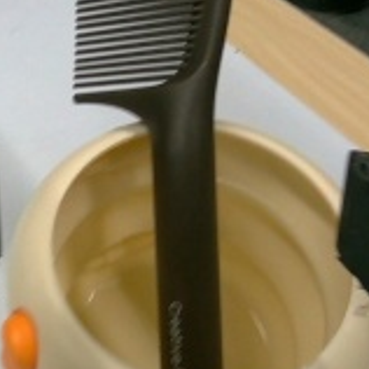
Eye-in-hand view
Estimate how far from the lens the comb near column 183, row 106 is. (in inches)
5.3in, roughly.
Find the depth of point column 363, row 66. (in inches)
Its depth is about 14.9in.
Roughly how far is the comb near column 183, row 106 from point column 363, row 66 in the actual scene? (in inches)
~11.1in
